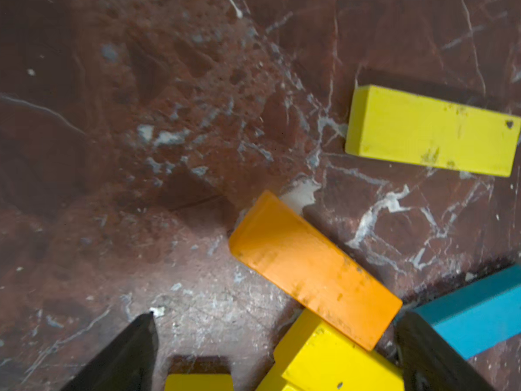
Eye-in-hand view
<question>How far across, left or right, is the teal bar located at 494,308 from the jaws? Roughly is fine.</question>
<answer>5 inches to the right to line up with the teal bar located at 494,308.</answer>
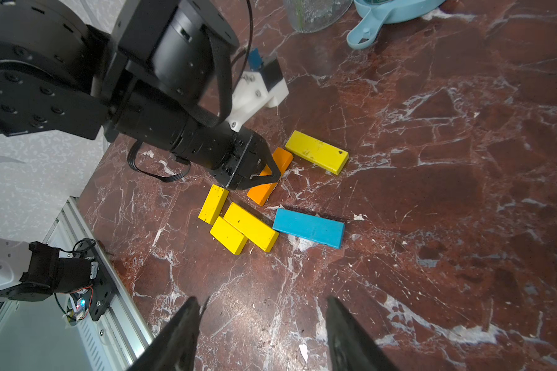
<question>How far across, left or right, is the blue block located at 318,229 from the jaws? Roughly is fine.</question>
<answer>3 inches to the right to line up with the blue block located at 318,229.</answer>
